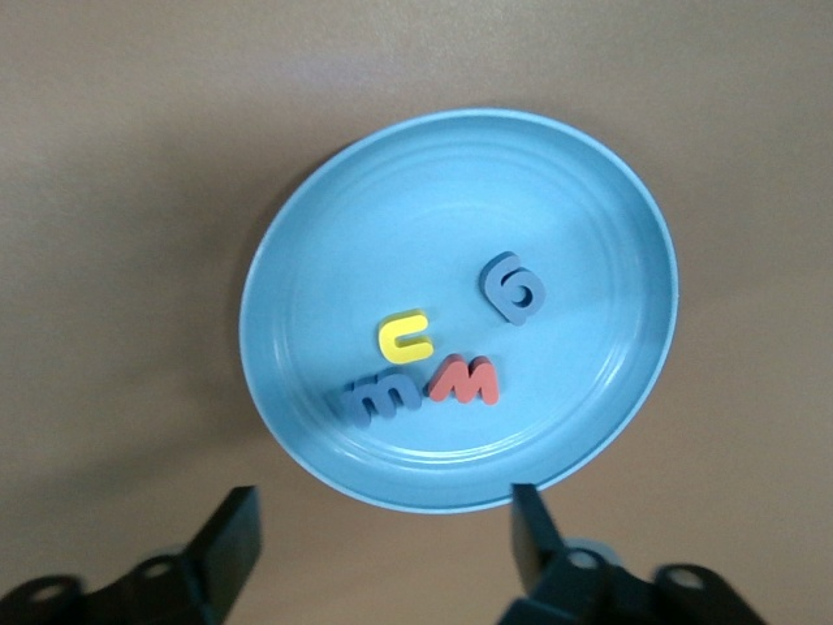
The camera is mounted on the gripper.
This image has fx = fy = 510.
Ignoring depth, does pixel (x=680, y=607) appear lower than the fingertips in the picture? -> Yes.
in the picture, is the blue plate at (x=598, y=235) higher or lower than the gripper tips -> In the picture, the blue plate at (x=598, y=235) appears higher than the gripper tips.
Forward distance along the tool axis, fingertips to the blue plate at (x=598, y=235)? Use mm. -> 75mm more.
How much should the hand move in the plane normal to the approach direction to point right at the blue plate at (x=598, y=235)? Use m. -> It's 0.093m to the right and 0.088m up.
